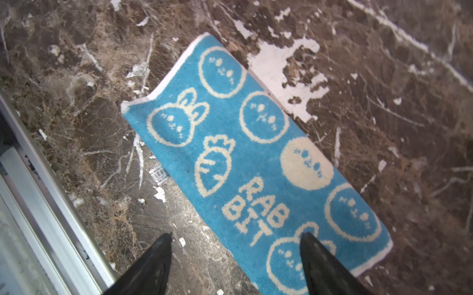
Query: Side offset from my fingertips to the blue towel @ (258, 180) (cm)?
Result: right 2.5 cm
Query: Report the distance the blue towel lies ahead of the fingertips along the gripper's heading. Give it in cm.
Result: 7.4 cm
